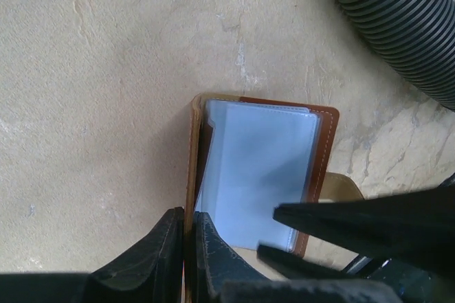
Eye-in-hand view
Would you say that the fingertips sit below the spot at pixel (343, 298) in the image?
No
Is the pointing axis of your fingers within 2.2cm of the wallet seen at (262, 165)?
No
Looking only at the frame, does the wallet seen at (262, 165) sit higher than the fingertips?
Yes
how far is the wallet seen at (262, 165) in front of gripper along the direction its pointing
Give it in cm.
4.1
